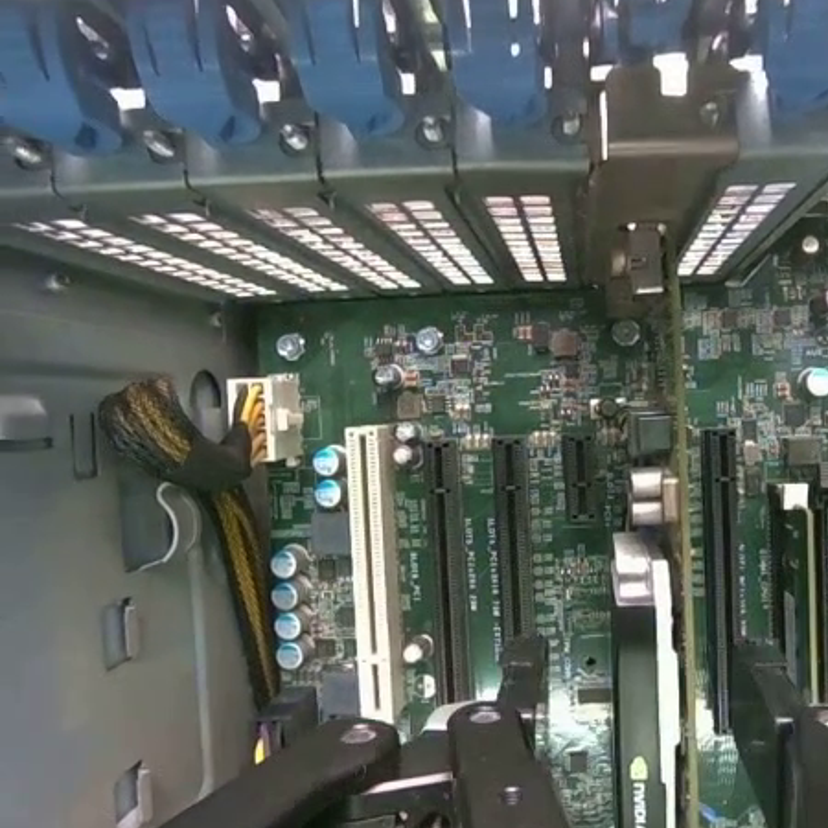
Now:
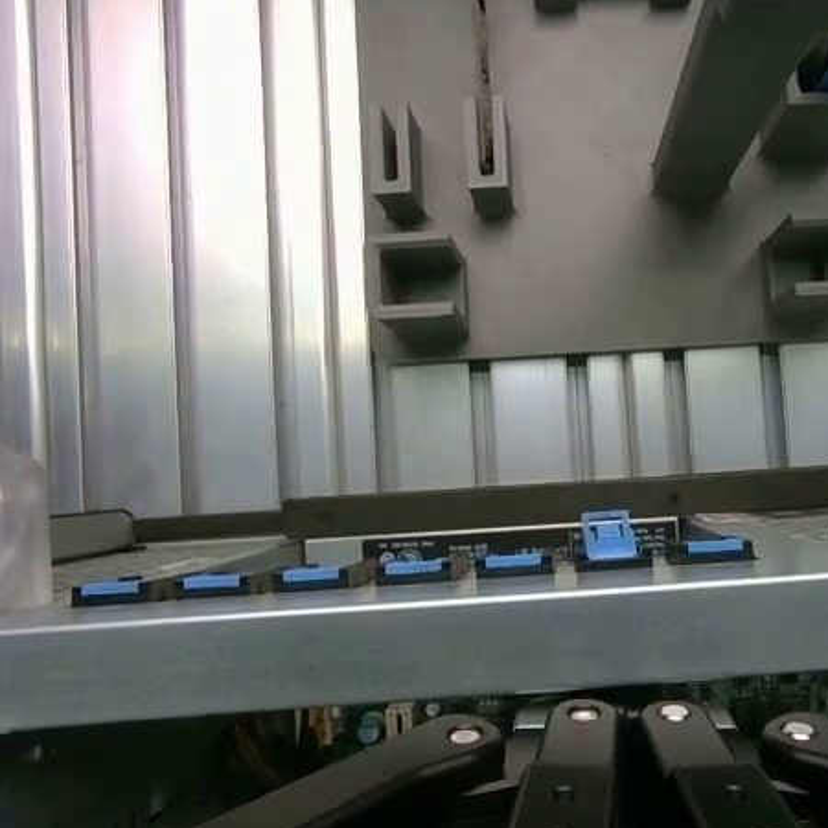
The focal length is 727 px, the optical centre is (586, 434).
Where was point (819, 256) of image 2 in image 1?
out of view
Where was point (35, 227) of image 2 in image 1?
out of view
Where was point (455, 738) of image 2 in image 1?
on the gripper
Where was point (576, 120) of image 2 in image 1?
out of view
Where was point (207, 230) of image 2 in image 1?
out of view
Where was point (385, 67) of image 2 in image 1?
out of view
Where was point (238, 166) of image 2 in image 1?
out of view
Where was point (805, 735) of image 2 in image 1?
on the gripper
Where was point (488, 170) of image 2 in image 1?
out of view
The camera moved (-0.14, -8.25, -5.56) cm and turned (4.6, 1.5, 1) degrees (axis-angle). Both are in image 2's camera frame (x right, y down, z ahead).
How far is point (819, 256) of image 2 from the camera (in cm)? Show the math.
Same point in image 1: out of view, so can't triangulate
Estimated depth ≈ 29.1 cm
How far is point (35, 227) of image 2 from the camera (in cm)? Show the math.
Same point in image 1: out of view, so can't triangulate
Estimated depth ≈ 30.0 cm
